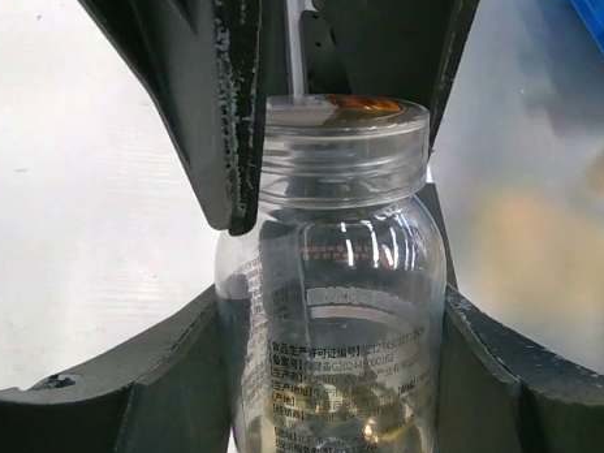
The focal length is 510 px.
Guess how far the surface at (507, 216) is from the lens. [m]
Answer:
Approx. 0.478 m.
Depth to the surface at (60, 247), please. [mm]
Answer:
Approx. 353 mm.
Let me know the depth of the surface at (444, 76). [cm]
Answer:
Approx. 10.1 cm.
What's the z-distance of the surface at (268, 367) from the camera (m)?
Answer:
Approx. 0.107 m.
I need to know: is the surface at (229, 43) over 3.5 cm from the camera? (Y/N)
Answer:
Y.
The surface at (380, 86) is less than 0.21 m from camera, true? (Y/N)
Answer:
Y.
